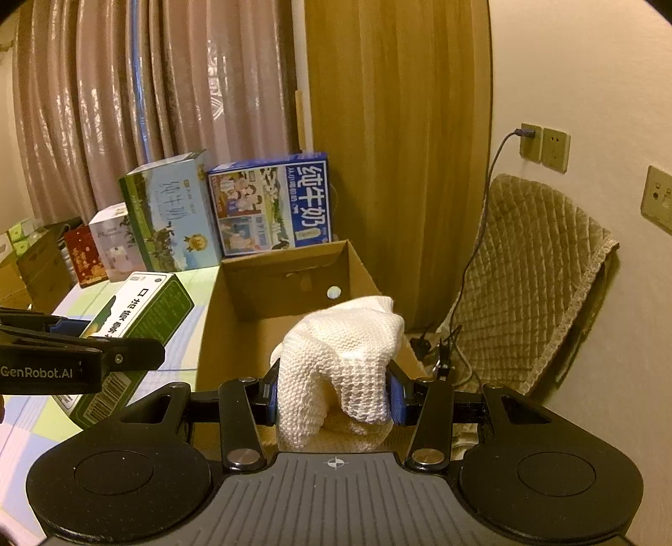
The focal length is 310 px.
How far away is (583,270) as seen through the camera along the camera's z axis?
431mm

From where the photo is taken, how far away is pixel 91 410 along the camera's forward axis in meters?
0.121

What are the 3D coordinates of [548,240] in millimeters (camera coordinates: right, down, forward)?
(437, -104, 534)

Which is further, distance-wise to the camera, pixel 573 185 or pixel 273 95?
pixel 273 95

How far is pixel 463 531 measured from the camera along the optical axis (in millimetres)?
36

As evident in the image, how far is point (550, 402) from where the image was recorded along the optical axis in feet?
2.035

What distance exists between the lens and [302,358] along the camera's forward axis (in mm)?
107

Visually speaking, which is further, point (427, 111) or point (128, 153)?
point (128, 153)

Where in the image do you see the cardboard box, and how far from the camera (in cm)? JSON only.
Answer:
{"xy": [290, 263], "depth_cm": 49.8}

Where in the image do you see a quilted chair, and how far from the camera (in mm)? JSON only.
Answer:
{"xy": [534, 269], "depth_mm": 586}

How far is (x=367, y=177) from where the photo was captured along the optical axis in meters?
0.771

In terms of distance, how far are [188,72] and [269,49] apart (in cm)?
41.3

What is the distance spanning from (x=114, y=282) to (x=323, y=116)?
68.9 centimetres

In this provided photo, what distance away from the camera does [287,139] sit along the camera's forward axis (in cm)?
140.0

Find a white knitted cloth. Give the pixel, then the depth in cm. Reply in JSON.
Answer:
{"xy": [340, 353], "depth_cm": 11.1}

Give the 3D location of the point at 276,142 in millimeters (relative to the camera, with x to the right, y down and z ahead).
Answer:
(-294, -732, 1414)

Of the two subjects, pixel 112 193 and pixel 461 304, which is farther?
pixel 112 193

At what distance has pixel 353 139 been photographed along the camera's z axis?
711mm

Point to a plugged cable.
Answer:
(484, 208)

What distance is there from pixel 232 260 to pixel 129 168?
1.379 meters

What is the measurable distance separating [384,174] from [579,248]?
50.9cm
